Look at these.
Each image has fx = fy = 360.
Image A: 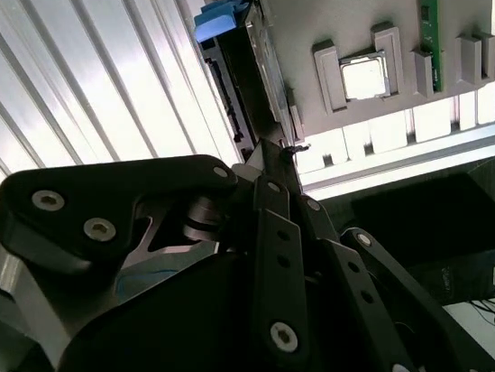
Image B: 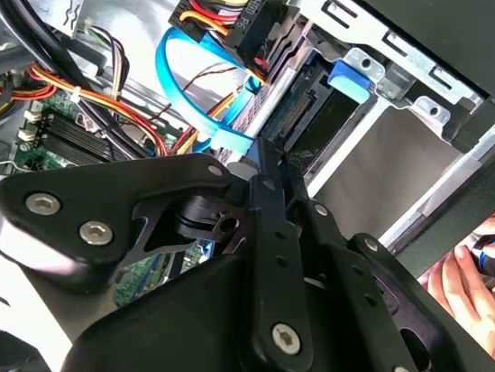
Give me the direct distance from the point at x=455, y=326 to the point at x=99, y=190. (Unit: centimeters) 9.7
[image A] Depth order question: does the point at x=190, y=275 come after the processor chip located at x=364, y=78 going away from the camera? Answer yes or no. No
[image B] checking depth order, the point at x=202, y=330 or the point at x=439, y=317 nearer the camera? point at x=202, y=330
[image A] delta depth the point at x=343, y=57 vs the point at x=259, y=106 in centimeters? 12.7
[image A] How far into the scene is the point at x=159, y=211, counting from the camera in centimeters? 9.8
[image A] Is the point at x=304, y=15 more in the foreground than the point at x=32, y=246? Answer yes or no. No
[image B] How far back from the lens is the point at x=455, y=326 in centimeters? 9.4
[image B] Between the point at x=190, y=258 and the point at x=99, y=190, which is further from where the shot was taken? point at x=190, y=258
